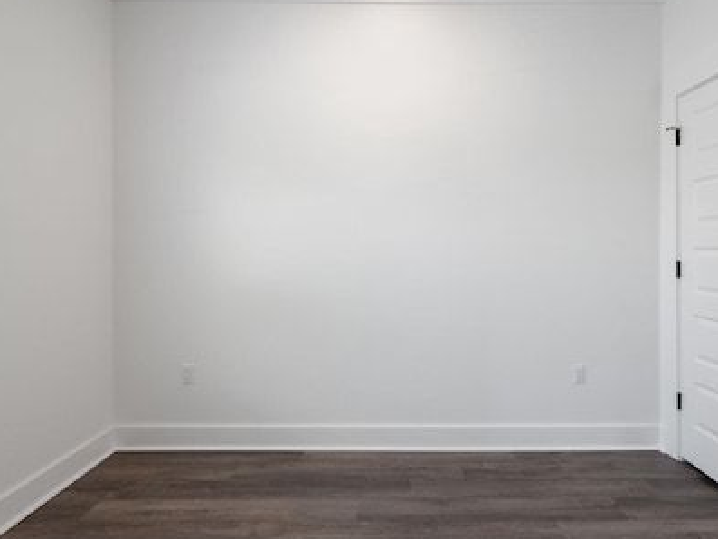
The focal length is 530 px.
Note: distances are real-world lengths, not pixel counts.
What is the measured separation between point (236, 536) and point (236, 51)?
2.77 m

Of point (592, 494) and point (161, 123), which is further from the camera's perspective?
point (161, 123)

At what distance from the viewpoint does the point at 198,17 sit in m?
3.41

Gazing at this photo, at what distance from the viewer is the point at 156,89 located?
345 centimetres

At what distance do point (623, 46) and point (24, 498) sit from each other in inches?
165

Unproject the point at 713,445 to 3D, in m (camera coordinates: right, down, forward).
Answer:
(1.94, 0.96, 2.82)

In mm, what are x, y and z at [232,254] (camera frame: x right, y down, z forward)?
(-804, -105, 3473)

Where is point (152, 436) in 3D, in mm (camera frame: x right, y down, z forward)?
(-1301, 1058, 3533)

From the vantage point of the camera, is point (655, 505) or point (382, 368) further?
point (382, 368)

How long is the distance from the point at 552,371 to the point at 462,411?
0.64 meters

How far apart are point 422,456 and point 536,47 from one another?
2.69 m

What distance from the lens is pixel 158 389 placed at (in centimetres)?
353

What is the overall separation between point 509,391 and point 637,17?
2.55m

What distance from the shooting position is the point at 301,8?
337 cm

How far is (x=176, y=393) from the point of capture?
3524 mm

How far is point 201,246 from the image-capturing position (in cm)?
348

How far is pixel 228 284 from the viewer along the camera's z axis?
137 inches

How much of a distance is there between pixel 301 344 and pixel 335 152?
49.4 inches

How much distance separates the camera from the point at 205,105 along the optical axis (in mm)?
3441

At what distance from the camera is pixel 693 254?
2950 millimetres

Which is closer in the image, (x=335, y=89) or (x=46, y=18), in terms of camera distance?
(x=46, y=18)
